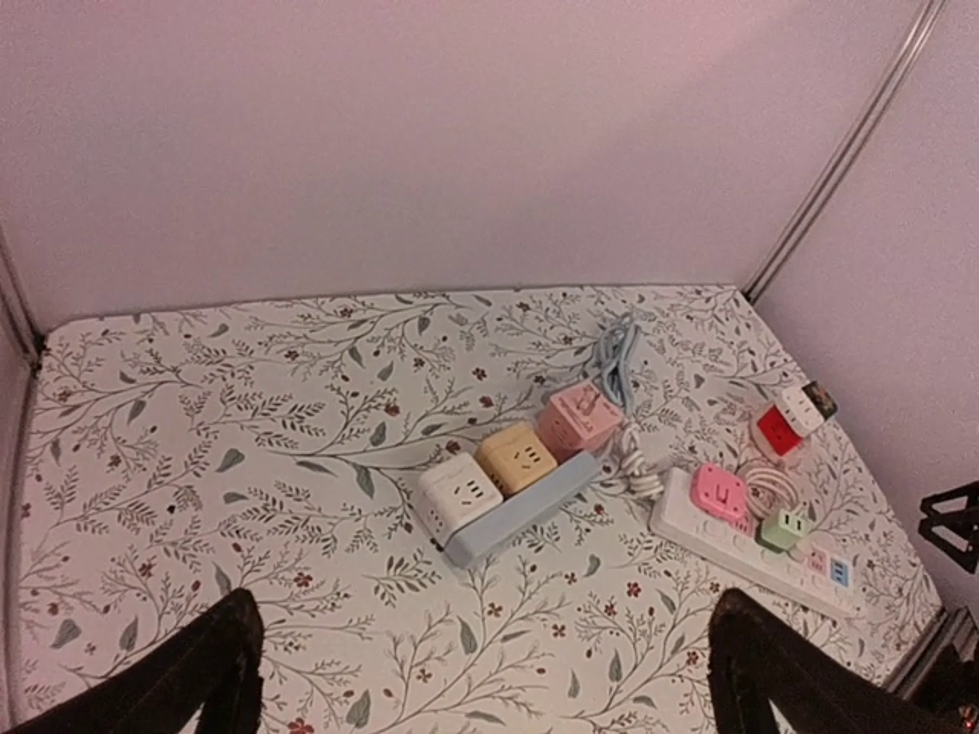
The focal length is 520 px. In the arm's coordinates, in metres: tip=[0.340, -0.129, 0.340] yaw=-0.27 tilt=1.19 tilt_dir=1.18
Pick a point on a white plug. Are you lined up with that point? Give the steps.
White plug: pixel (456, 493)
Where the gripper would land if lowered straight down: (361, 713)
Offset right in the image ≈ 0.057 m
Offset up in the image ≈ 0.185 m
Image right, in the arm's axes = (cos(yaw), sin(yaw)) = (cos(-0.27), sin(-0.27)) = (0.964, -0.267)
Image up, in the arm's axes = (-sin(yaw), cos(yaw)) = (0.267, 0.964)
Move = offset right * image right + offset up * image up = 0.057 * (0.964, -0.267) + 0.185 * (0.267, 0.964) = (0.104, 0.163) m
New position = tip + move = (0.340, -0.129) + (0.104, 0.163) = (0.444, 0.034) m
Distance to move = sqrt(0.104^2 + 0.163^2) = 0.193 m
Lined up (within 0.02 m)? 0.193 >= 0.02, so no
